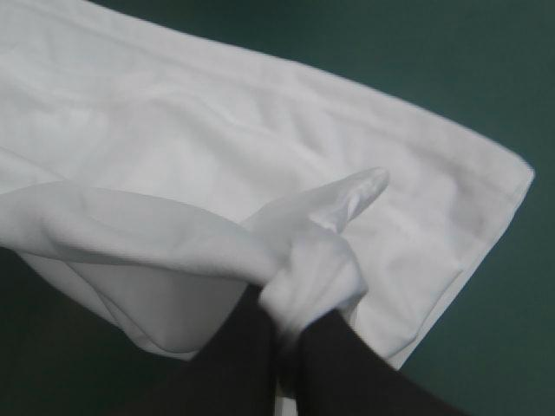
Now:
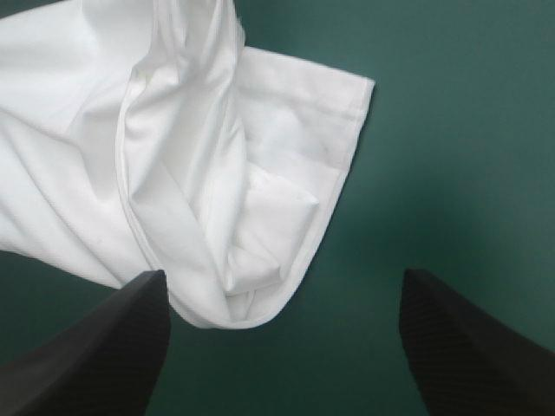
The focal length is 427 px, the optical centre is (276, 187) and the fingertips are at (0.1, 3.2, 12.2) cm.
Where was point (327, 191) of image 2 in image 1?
[468, 261]
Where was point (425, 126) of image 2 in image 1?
out of view
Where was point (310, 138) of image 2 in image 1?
[467, 207]
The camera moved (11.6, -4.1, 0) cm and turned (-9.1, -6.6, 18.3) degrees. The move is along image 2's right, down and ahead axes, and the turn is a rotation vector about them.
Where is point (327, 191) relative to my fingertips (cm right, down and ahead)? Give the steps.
Same point in image 1: (468, 261)
Lens distortion: small
With the camera's turn undone = (468, 261) rotated by (9.1, 6.6, -18.3) degrees = (533, 120)
Disparity in x = 533 - 327 = 206 px
Pixels from centre = 533 - 276 = 257 px
Depth = (focal length * move right - pixels from centre * move ahead) / disparity = (427 * 11.6 - 257 * 0) / 206 = (4953.2 - 0) / 206 = 4953.2 / 206 = 24.0 cm
Right of the camera = (x - centre x) * depth / focal length = (327 - 276) * 24.0 / 427 = 2.9 cm
Down from the camera = (y - centre y) * depth / focal length = (191 - 187) * 24.0 / 427 = 0.2 cm
Offset = (right, down, depth) - fingertips = (2.9, 0.2, 24.0) - (0.1, 3.2, 12.2) = (2.8, -3.0, 11.8) cm
If I closed now, would that point be between the fingertips? no
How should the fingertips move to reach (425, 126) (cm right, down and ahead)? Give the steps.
Same point in image 1: out of view, so can't triangulate
Estimated depth ≈ 22.0 cm
Right of the camera = (x - centre x) * depth / focal length = (425 - 276) * 22.0 / 427 = 7.7 cm
Down from the camera = (y - centre y) * depth / focal length = (126 - 187) * 22.0 / 427 = -3.1 cm
Offset = (right, down, depth) - fingertips = (7.7, -3.1, 22.0) - (0.1, 3.2, 12.2) = (7.6, -6.3, 9.8) cm
If I closed now, would that point be between the fingertips? no
